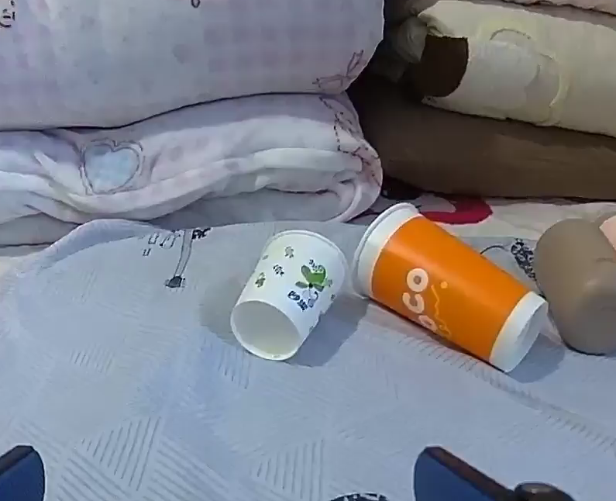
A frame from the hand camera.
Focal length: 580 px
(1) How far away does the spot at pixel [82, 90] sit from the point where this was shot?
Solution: 513 mm
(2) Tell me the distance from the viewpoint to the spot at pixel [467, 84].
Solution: 648 mm
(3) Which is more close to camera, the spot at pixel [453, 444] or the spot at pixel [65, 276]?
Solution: the spot at pixel [453, 444]
